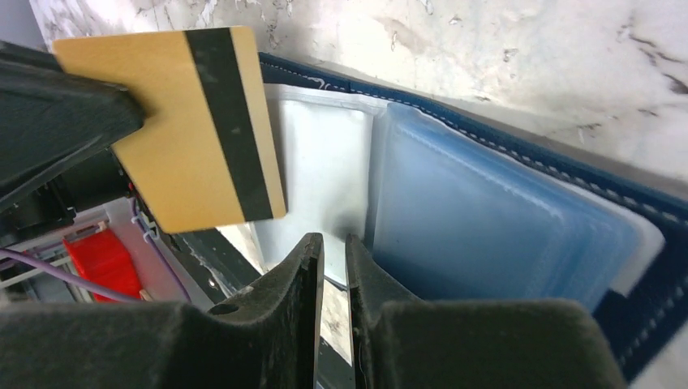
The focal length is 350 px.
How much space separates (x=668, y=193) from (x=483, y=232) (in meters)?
0.040

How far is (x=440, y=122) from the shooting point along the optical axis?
0.102m

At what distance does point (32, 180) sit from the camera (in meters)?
0.109

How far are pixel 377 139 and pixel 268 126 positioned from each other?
3.9 cm

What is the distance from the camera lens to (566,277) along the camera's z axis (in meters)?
0.085

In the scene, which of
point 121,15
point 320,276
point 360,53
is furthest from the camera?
point 121,15

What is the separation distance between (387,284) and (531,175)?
0.045 metres

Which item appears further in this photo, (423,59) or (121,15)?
(121,15)

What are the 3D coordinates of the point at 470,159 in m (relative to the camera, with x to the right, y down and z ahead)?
(0.033, -0.010, 0.094)

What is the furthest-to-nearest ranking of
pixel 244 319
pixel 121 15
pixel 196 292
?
pixel 196 292 > pixel 121 15 > pixel 244 319

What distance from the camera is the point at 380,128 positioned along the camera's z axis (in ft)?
0.378

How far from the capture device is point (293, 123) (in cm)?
13.3

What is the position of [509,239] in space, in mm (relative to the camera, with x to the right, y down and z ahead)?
(43, 11, 92)

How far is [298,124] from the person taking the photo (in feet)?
0.432

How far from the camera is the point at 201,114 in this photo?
0.380 feet

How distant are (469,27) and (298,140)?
71mm

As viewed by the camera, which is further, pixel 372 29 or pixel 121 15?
pixel 121 15

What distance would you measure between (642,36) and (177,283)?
478 millimetres

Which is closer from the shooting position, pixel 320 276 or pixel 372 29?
pixel 372 29

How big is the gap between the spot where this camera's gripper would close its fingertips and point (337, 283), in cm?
3.3

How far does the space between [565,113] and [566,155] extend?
0.010 meters

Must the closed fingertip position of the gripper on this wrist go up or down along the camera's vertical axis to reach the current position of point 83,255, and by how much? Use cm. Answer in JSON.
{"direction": "down", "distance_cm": 9.1}

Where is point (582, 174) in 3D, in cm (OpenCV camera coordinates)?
(5.5, -0.5, 8.1)

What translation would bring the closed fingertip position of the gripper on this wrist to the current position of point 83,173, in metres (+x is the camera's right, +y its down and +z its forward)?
(-0.260, -0.042, 0.203)

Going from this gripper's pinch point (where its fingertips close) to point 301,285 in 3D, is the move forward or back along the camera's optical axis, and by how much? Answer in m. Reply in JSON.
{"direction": "back", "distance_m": 0.055}

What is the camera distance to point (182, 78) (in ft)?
0.350

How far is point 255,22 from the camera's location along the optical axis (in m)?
0.147
